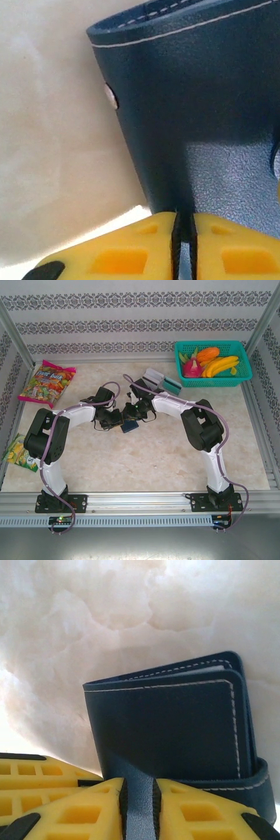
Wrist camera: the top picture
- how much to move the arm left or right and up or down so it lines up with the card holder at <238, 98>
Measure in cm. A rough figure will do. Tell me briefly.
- About 1 cm right and 4 cm up.
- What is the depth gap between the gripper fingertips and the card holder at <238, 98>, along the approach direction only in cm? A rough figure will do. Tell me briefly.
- 1 cm forward.
